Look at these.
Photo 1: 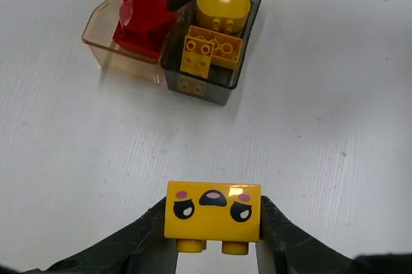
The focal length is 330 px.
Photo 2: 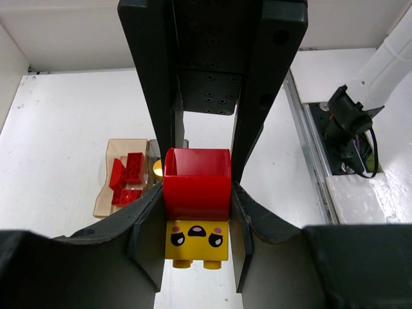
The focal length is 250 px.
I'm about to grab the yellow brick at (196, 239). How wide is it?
0.7 inches
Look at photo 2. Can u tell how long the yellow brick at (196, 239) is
1.2 inches
